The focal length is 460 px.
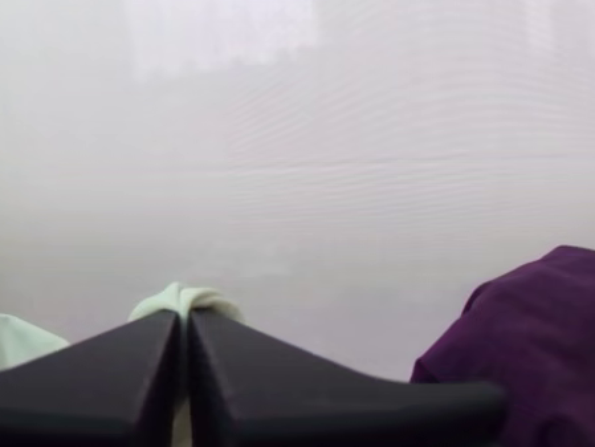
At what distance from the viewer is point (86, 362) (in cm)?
5.7

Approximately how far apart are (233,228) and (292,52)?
217 millimetres

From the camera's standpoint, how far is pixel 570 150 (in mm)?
462

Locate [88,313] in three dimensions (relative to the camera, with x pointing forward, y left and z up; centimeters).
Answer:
(61.8, 30.6, -13.9)

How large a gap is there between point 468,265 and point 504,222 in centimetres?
6.7

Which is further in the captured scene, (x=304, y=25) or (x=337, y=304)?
(x=337, y=304)

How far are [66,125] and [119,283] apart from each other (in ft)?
0.75

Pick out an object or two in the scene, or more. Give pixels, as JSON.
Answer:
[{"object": "t-shirt", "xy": [186, 296]}]

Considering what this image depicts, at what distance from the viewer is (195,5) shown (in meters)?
0.46

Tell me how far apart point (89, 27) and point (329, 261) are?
409 millimetres

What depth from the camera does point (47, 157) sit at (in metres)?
0.54

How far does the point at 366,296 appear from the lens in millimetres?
548

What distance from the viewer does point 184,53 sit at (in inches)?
18.87

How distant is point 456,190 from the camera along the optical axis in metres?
0.49

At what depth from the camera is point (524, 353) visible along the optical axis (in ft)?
0.68

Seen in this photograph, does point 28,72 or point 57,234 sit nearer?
point 28,72

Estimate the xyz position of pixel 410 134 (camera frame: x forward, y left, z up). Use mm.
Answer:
(482, -126, 94)

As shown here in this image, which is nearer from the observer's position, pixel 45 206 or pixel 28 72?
pixel 28 72
